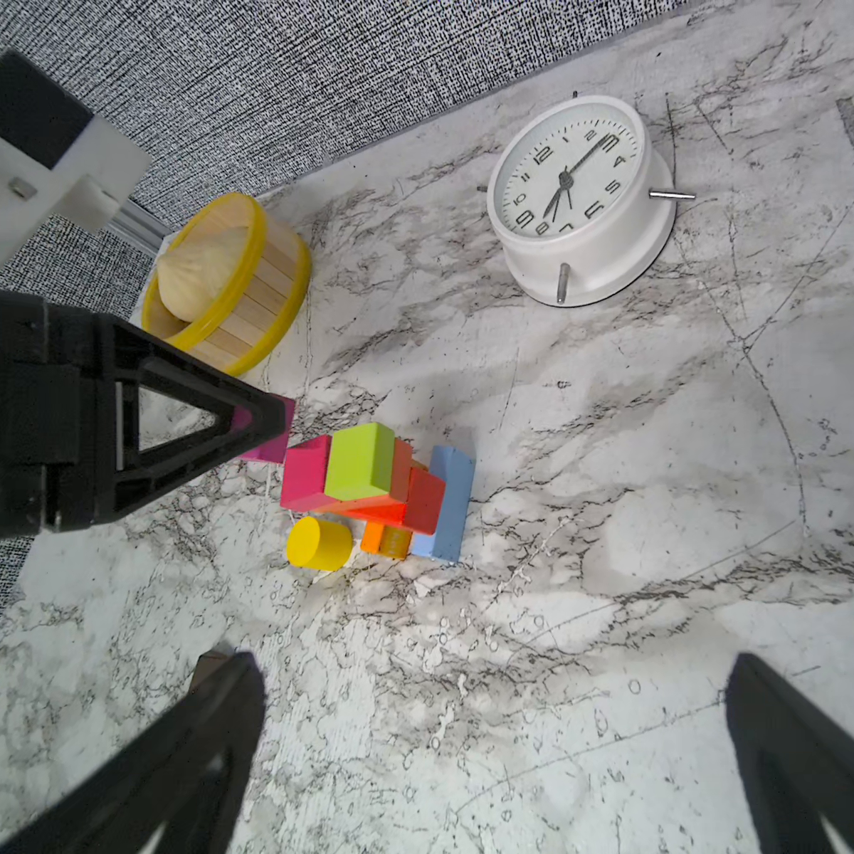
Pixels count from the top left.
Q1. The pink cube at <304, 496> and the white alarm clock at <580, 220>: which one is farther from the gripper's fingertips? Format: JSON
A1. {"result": "white alarm clock"}

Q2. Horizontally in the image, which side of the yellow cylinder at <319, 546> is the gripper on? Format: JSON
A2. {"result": "right"}

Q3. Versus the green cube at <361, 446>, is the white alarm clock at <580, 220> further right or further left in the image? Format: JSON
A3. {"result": "right"}

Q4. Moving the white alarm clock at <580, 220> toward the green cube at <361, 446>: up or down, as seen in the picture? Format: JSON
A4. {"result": "down"}

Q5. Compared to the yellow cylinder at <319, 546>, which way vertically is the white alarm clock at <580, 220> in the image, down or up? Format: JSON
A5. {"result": "up"}

